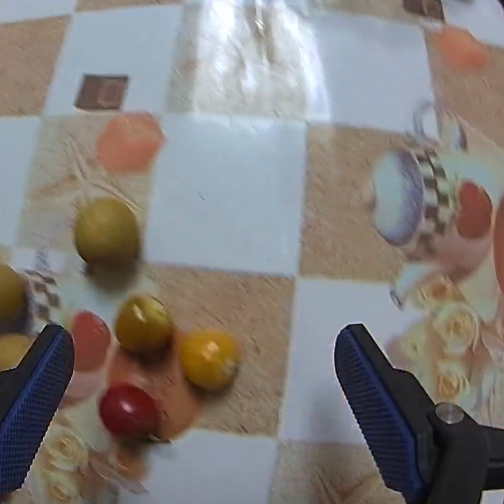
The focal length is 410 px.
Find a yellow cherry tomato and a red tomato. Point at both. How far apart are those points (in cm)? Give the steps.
Yellow cherry tomato: at (207, 351), depth ≈ 13.9 cm
Red tomato: at (130, 414), depth ≈ 13.7 cm
Gap in the image plane ≈ 3.8 cm
Depth gap = 13.9 − 13.7 = 0.2 cm
Distance = √(gap in the image plane² + depth gap²) = √(3.8² + 0.2²) = 3.8 cm
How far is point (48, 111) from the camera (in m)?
0.187
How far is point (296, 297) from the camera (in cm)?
15.5
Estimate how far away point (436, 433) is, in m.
0.064
